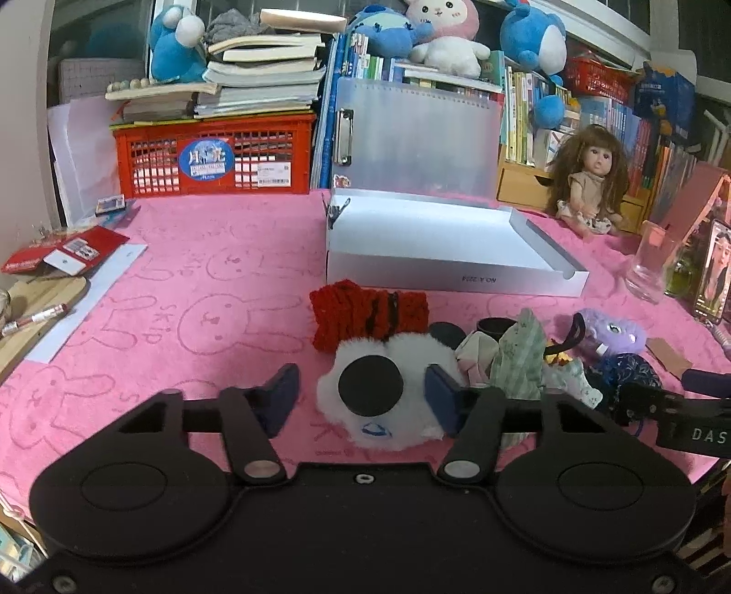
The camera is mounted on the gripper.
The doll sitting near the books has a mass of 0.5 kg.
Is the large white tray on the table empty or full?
It looks empty.
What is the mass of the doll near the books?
0.5 kg
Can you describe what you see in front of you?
My black gripper is in front of a table with a pink cover, which holds a tray, a fluffy item, bits of cloth and a doll, with books, papers and plush toys behind.
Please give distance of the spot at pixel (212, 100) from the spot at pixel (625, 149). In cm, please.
96.1 cm
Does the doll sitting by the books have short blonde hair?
No, its hair is long and brown.
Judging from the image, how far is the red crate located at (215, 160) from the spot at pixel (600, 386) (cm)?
62.5 cm
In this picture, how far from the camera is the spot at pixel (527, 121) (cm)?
63.8 cm
